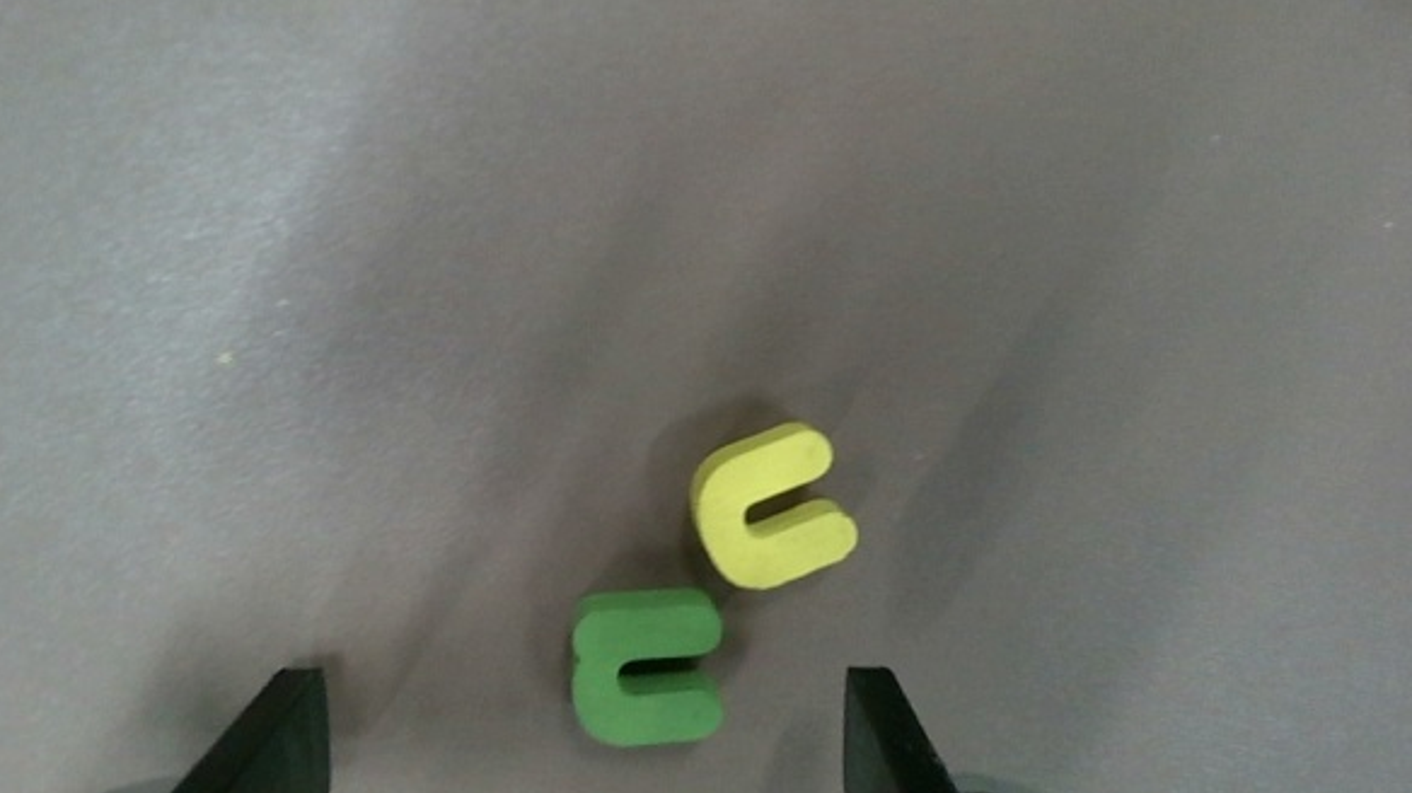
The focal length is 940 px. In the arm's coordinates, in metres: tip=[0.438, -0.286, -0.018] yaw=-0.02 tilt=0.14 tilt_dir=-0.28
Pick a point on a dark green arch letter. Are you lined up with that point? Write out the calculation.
Dark green arch letter: at (600, 675)
Going straight down, the gripper lands at: (586, 693)
Error right in the picture ≈ 0.002 m
Error up in the picture ≈ 0.010 m
Picture right, in the arm's axes = (cos(yaw), sin(yaw)) = (cos(-0.02), sin(-0.02)) = (1.000, -0.020)
Picture up, in the arm's axes = (-sin(yaw), cos(yaw)) = (0.020, 1.000)
Move = error right * picture right + error up * picture up = 0.002 * (1.000, -0.020) + 0.010 * (0.020, 1.000) = (0.002, 0.010) m
Target = tip + move = (0.438, -0.286) + (0.002, 0.010) = (0.440, -0.276) m
Length of the move = sqrt(0.002^2 + 0.010^2) = 0.010 m
Lined up (within 0.02 m)? 0.010 < 0.02, so yes
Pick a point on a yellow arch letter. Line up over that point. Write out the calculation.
Yellow arch letter: at (724, 508)
Going straight down, the gripper lands at: (586, 693)
Error right in the picture ≈ 0.022 m
Error up in the picture ≈ 0.036 m
Picture right, in the arm's axes = (cos(yaw), sin(yaw)) = (cos(-0.02), sin(-0.02)) = (1.000, -0.020)
Picture up, in the arm's axes = (-sin(yaw), cos(yaw)) = (0.020, 1.000)
Move = error right * picture right + error up * picture up = 0.022 * (1.000, -0.020) + 0.036 * (0.020, 1.000) = (0.023, 0.036) m
Target = tip + move = (0.438, -0.286) + (0.023, 0.036) = (0.461, -0.250) m
Length of the move = sqrt(0.023^2 + 0.036^2) = 0.043 m
Lined up to begin with (within 0.02 m)? 0.043 >= 0.02, so no
